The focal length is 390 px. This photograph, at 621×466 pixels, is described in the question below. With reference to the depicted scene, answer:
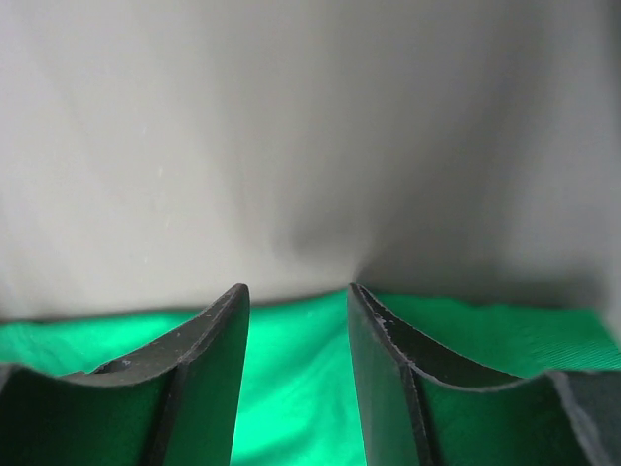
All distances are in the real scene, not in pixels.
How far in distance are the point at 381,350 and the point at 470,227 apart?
5.1 cm

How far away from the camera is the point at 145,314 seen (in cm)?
24.1

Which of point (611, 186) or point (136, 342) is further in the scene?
point (136, 342)

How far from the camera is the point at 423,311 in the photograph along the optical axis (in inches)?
5.29

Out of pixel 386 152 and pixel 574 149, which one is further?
pixel 386 152

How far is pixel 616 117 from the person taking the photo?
0.087 m

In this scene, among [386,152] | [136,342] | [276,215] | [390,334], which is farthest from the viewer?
[136,342]

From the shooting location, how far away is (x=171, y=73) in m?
0.140

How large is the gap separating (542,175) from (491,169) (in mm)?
12

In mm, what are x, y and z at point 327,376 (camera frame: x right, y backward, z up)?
(8, -182, -67)

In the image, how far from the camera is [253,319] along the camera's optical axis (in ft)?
0.600

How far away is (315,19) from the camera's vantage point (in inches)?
4.23

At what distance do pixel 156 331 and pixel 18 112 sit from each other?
13.9 cm

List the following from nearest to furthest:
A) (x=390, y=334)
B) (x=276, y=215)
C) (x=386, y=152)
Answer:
(x=390, y=334) < (x=386, y=152) < (x=276, y=215)

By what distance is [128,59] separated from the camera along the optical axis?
146 millimetres

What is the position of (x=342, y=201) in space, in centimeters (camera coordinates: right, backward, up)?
(1.1, -13.2, 1.1)

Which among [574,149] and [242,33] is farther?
[242,33]

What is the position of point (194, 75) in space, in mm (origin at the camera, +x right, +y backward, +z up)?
(-41, -135, 55)

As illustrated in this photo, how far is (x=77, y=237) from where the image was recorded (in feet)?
0.771

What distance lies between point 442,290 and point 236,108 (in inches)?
3.68

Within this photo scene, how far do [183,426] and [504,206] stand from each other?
0.096 meters

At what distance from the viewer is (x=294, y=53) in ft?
0.377

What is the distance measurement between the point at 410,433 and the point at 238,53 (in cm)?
11.5
